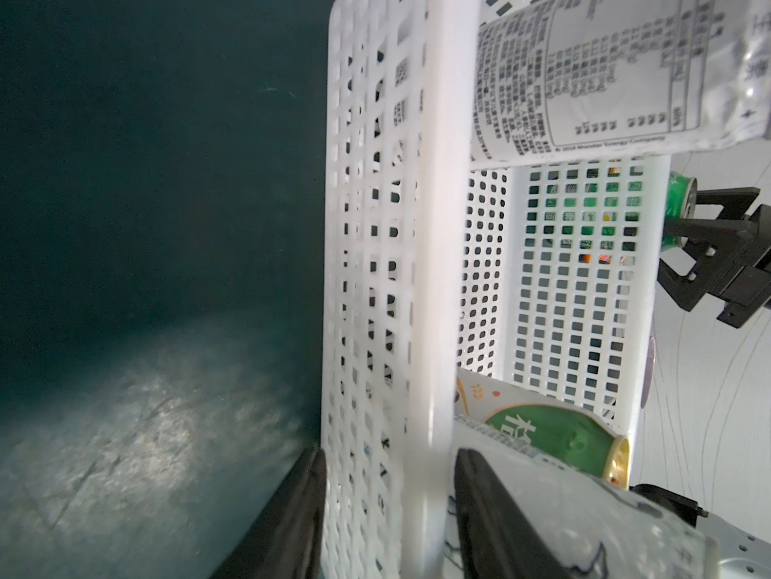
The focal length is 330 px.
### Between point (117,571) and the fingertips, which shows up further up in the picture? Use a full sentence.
In the picture, the fingertips appear further up.

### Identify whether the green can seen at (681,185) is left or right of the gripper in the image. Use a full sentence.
In this image, the green can seen at (681,185) sits on the gripper's right.

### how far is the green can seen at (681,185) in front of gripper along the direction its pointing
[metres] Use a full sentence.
Counting only the direction the gripper points, the green can seen at (681,185) is ahead of the jaw tips by 0.20 metres.

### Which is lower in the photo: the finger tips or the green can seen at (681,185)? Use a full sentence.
In the photo, the finger tips appear lower than the green can seen at (681,185).

